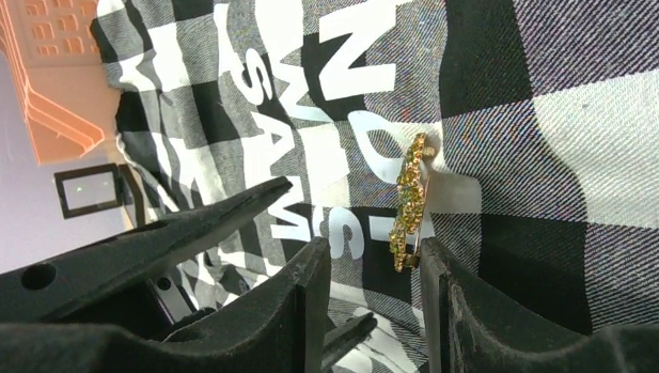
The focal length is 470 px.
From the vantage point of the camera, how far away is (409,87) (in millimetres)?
153

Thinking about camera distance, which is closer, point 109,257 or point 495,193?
point 495,193

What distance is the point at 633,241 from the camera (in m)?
0.101

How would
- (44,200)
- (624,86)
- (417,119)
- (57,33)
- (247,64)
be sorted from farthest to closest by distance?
(44,200) > (57,33) > (247,64) > (417,119) > (624,86)

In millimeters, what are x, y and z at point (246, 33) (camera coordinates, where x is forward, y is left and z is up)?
(237, 41, 76)

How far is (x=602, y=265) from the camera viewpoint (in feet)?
0.357

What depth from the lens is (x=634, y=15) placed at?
0.298 ft

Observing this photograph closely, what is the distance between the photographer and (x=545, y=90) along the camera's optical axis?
11.2 centimetres

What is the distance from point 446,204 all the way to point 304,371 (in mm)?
76

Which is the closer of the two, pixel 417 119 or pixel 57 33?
pixel 417 119

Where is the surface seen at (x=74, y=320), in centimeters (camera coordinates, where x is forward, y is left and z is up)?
(16.3, 8.5, -4.5)

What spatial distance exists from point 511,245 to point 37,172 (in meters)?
0.798

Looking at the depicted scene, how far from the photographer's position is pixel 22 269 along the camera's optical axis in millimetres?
155

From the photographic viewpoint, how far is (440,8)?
0.135 m

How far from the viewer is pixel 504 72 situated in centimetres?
12.1

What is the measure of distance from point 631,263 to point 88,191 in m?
0.643

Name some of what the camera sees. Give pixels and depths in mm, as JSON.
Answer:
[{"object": "brooch", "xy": [409, 202], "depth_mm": 155}]

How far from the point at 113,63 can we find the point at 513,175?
1.346 ft
